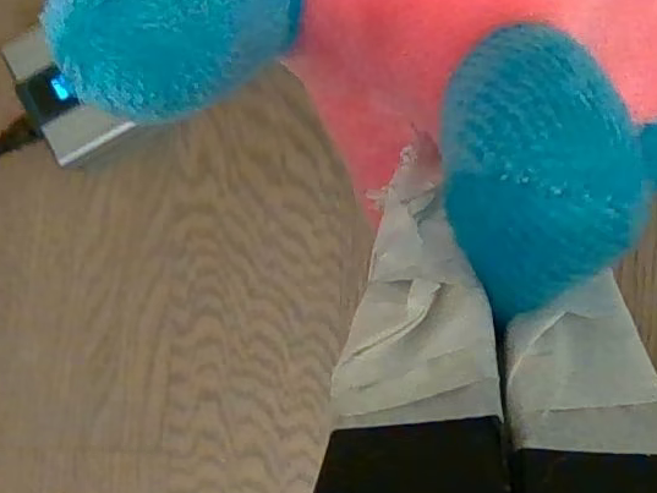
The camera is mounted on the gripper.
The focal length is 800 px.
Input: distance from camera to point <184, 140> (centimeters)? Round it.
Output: Around 62 cm.
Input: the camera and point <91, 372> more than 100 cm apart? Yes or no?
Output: No.
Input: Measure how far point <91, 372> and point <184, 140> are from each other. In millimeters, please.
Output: Around 194 mm.
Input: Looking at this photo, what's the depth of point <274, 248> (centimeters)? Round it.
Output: Around 62 cm.
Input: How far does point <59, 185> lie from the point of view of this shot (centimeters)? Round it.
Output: Around 64 cm.
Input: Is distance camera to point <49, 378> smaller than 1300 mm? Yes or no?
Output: Yes.
